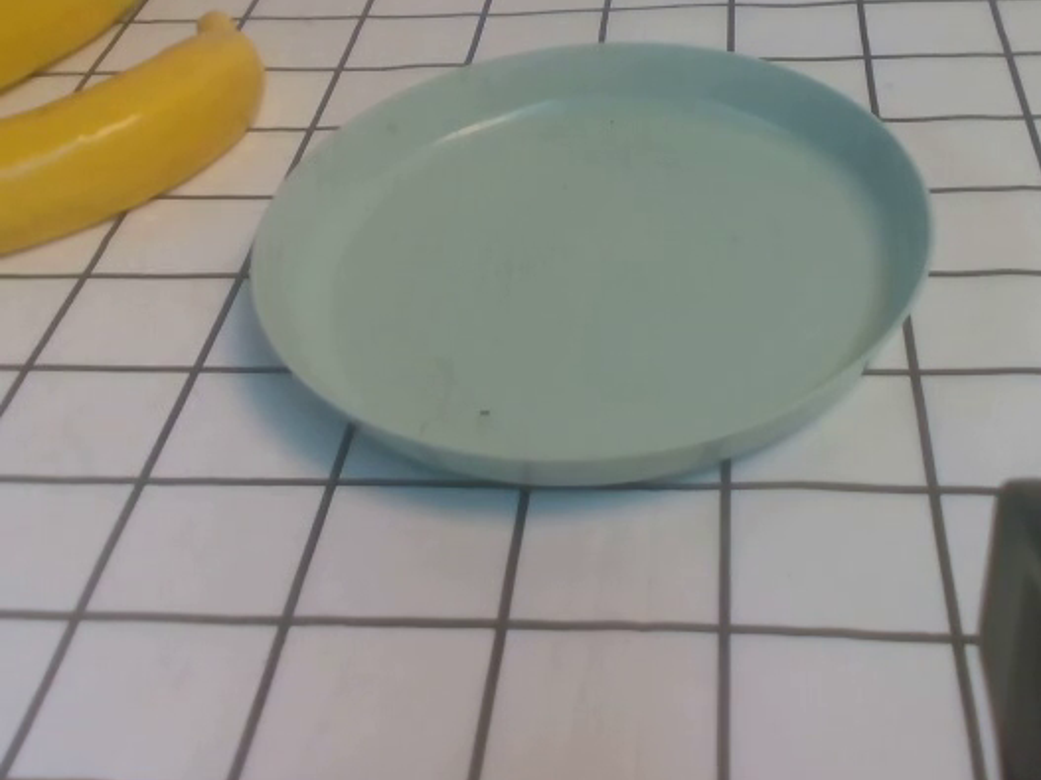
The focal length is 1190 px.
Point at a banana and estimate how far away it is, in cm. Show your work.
Position in the image: (85, 156)
Endpoints: (95, 88), (151, 197)
Size in the image = √((151 - 95)² + (197 - 88)²) = 123 px
Actual size ≈ 3.9 cm
Distance = focal length × actual size / size in the image = 1190 × 3.9 / 123 = 37.7 cm
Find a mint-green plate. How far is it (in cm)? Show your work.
Position in the image: (573, 265)
Endpoints: (253, 264), (925, 264)
Size in the image = 925 - 253 = 672 px
Actual size ≈ 19.4 cm
Distance = focal length × actual size / size in the image = 1190 × 19.4 / 672 = 34.4 cm
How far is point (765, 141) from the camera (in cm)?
41.0
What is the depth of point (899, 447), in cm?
31.1
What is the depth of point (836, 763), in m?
0.247
